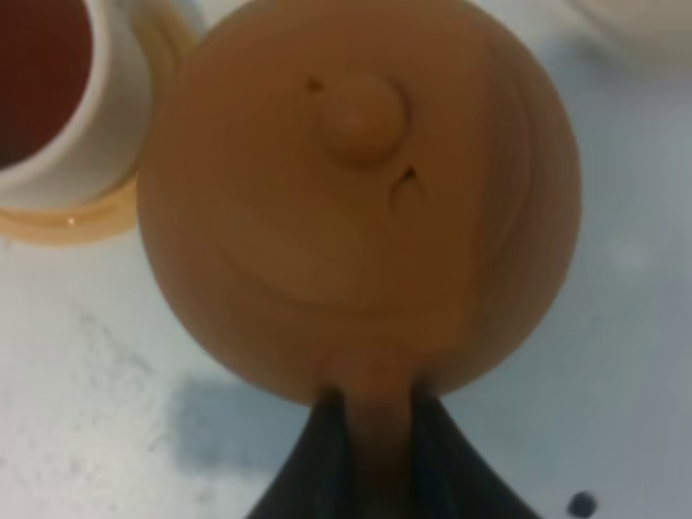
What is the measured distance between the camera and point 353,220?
0.13m

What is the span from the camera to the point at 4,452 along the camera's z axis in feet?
0.56

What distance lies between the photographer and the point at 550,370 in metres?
0.18

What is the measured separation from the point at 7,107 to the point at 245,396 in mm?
90

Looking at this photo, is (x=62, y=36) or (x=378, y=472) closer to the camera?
(x=378, y=472)

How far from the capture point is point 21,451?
16.9cm

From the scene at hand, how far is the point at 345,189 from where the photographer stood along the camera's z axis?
13.4cm

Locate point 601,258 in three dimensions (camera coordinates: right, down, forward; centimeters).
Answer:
(6.8, 0.0, 17.9)

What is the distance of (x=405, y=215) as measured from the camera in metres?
0.14

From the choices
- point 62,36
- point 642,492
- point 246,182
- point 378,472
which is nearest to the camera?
point 378,472

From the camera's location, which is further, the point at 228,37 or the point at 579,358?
the point at 579,358

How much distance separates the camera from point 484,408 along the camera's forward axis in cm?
17.7

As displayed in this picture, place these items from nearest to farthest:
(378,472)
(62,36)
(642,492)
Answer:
(378,472) < (62,36) < (642,492)

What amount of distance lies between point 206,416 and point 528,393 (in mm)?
84

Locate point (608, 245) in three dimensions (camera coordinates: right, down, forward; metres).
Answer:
(0.070, -0.004, 0.179)

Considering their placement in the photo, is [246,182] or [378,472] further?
[246,182]

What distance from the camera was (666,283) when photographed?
0.18 meters

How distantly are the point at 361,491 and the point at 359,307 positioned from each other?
1.55 inches

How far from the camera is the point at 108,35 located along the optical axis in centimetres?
13.8

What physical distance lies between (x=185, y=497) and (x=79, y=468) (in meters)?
0.03

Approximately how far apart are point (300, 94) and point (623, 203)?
0.10 meters

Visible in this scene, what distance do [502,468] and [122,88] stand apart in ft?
0.43

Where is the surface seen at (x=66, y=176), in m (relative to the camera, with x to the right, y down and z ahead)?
(-0.059, -0.018, 0.143)
